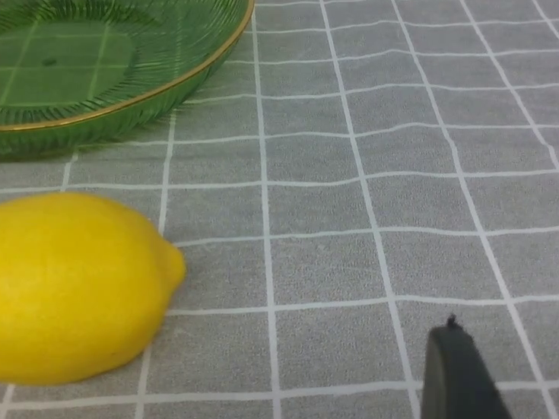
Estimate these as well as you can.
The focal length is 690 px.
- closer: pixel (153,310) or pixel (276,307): pixel (153,310)
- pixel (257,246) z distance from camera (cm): 30
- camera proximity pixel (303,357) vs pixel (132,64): pixel (303,357)
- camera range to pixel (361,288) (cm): 28
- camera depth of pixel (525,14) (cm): 45
